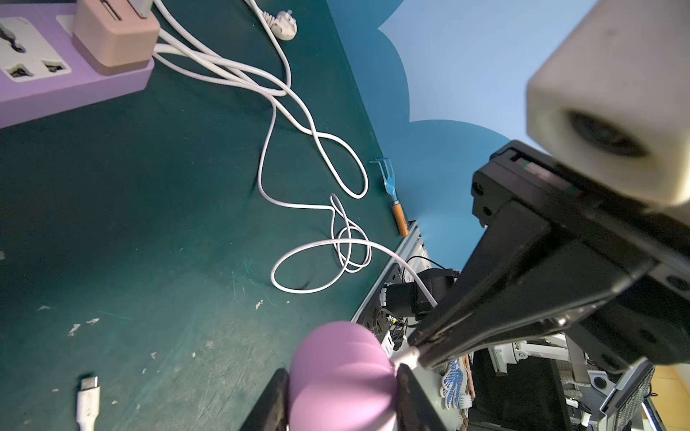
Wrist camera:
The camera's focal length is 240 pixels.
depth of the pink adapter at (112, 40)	16.3 cm
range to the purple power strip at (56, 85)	16.2 cm
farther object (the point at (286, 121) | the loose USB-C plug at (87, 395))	The point at (286, 121)
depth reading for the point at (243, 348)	25.6 cm
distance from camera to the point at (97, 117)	19.9 cm
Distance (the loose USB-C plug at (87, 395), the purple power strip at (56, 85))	19.7 cm
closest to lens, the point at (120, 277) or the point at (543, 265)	The point at (543, 265)
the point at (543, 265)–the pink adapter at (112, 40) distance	28.7 cm
